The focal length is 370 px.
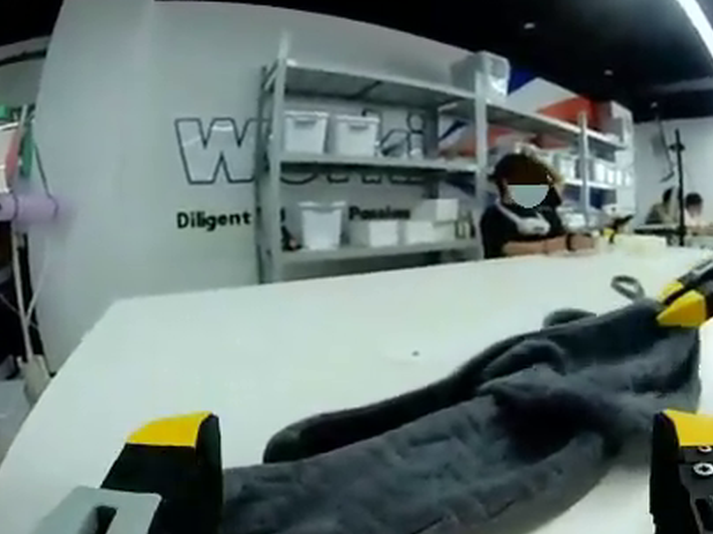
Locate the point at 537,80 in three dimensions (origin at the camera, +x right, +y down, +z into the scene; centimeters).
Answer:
(210.2, -229.7, 375.1)

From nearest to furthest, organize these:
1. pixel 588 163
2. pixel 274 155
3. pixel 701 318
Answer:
pixel 701 318 → pixel 274 155 → pixel 588 163

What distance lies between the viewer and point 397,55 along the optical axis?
2.911 metres

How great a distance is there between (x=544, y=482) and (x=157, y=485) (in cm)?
19.2

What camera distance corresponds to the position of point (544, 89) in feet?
12.495

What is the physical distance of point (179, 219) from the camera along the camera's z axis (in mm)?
2350

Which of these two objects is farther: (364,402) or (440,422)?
(364,402)

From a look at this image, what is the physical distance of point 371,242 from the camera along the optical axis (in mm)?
2417

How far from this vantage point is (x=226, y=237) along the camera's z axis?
8.260ft

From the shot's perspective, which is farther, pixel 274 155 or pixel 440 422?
pixel 274 155

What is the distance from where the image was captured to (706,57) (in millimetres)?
2365

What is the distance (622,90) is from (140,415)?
5.754m

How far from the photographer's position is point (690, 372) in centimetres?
22.2

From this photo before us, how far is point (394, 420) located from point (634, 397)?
16.9 centimetres

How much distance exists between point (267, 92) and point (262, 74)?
6.38 inches

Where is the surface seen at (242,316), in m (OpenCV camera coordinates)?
(-0.214, 0.091, 0.672)

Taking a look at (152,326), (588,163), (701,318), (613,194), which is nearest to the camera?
(701,318)

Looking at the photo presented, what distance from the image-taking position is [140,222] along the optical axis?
2.213 meters

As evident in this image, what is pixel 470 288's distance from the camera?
83.0 cm

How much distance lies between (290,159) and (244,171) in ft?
2.243

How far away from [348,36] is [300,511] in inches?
127.66

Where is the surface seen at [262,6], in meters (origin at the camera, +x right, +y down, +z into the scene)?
(-0.851, -1.987, 2.352)

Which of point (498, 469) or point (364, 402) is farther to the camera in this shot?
point (364, 402)
